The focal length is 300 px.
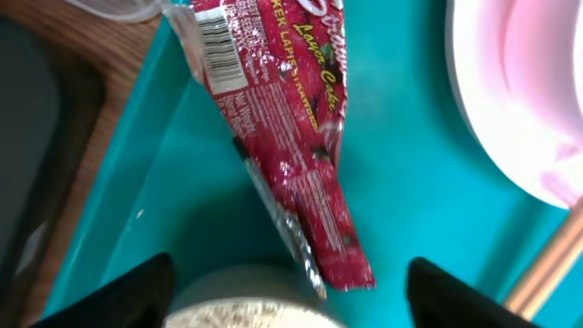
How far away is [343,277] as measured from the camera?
0.12 m

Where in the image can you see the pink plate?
(519,82)

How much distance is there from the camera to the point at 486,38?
0.13 m

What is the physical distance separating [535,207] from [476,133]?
7.1cm

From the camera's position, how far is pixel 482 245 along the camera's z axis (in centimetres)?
16.5

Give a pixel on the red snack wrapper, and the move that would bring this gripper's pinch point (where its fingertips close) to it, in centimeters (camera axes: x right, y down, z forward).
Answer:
[291,137], offset (0.0, -4.4, 1.5)

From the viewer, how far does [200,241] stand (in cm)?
15.1

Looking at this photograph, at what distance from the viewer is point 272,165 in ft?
0.37

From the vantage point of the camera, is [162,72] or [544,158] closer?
[162,72]

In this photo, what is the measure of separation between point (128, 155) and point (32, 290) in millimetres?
95

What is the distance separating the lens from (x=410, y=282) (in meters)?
0.10

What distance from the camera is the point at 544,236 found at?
167 millimetres

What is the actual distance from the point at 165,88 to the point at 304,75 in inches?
2.47

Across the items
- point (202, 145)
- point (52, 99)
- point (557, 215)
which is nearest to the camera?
point (52, 99)

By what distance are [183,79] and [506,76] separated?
14.8 centimetres

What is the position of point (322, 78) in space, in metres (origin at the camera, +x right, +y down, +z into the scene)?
(0.011, -0.031, 0.106)

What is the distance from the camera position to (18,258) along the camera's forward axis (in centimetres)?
12.5

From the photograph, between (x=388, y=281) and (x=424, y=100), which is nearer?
(x=424, y=100)

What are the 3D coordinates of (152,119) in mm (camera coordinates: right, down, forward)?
(-62, -20, 130)
